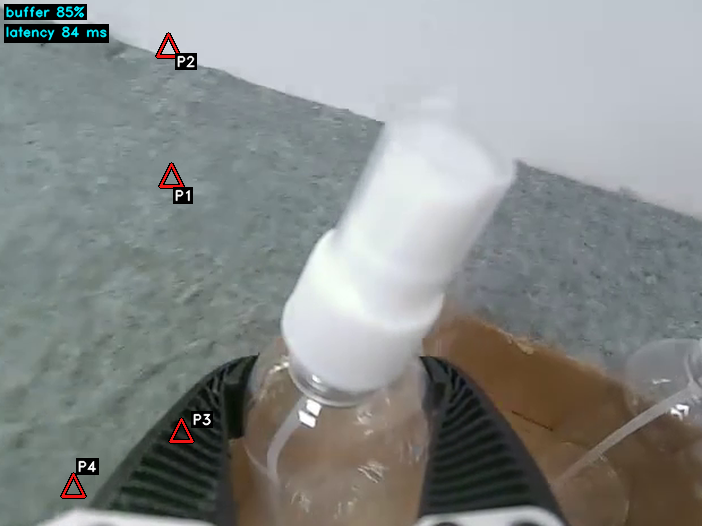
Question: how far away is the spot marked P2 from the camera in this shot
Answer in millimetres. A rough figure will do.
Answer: 409 millimeters

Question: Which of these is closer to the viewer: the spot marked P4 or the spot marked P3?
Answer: The spot marked P3

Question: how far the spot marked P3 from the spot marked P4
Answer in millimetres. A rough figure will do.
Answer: 150 millimeters

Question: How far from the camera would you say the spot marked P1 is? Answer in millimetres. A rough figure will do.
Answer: 327 millimeters

